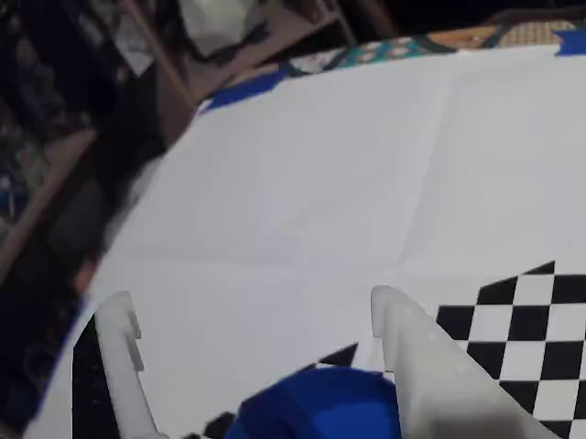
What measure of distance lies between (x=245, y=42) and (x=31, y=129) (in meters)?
0.55

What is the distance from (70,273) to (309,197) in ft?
3.10

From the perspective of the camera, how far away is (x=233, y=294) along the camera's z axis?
333 mm

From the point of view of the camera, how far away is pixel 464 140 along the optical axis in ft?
1.08

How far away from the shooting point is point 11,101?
0.75 m

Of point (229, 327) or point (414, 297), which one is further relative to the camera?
point (229, 327)

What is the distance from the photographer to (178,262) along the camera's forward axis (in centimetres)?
38.7

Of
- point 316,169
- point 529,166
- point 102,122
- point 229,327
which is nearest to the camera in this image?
point 529,166

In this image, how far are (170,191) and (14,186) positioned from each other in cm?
50.0

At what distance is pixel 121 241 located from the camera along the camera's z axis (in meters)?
0.46

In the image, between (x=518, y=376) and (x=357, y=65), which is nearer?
(x=518, y=376)

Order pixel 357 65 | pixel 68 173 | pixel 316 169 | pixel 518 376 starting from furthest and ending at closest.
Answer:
pixel 68 173
pixel 357 65
pixel 316 169
pixel 518 376

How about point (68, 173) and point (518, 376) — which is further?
point (68, 173)

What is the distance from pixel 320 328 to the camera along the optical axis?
28.1cm

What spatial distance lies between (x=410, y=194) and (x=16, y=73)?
2.708 feet

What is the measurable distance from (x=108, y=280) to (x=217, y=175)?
143 millimetres

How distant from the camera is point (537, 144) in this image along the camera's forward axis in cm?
29.7

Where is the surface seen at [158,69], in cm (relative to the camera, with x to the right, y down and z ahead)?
(-38.2, -32.9, 102.5)

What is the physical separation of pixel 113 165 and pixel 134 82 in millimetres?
253

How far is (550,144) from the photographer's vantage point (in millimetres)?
292

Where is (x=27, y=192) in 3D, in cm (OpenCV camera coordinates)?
(-55.6, -4.3, 76.2)

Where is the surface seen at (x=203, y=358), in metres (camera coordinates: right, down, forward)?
(-0.081, 0.093, 0.306)

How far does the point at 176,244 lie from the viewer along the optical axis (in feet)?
1.32
